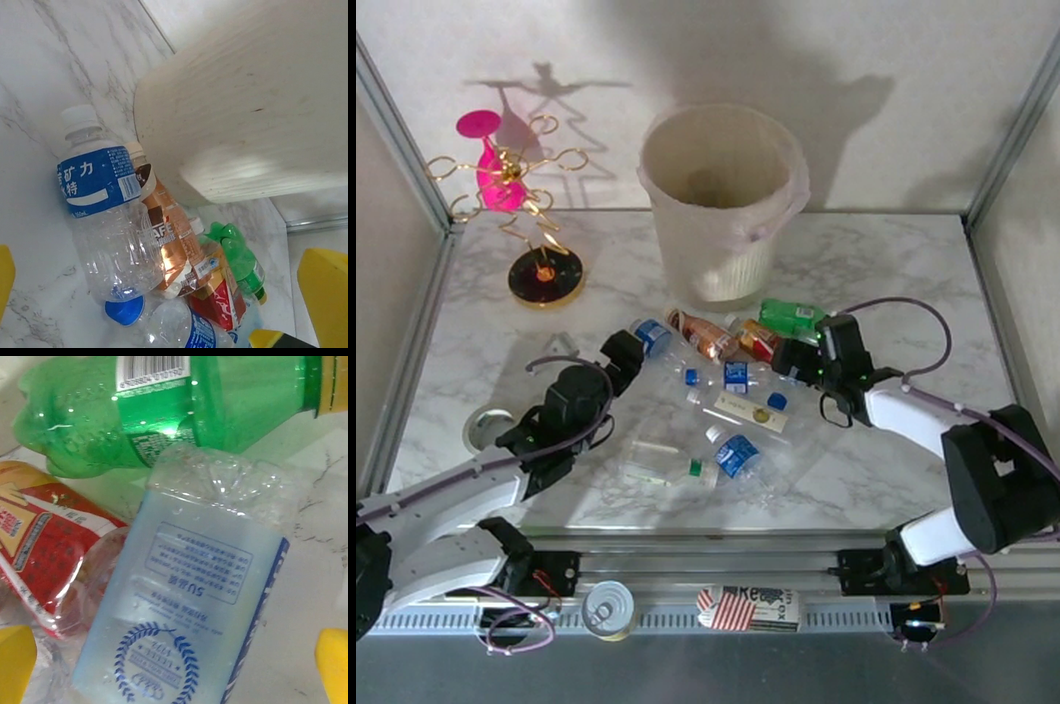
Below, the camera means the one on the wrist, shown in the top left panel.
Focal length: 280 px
Does the brown label seen at (164, 236) lie closer than 100 millimetres to the tips of the claw? Return a boolean. false
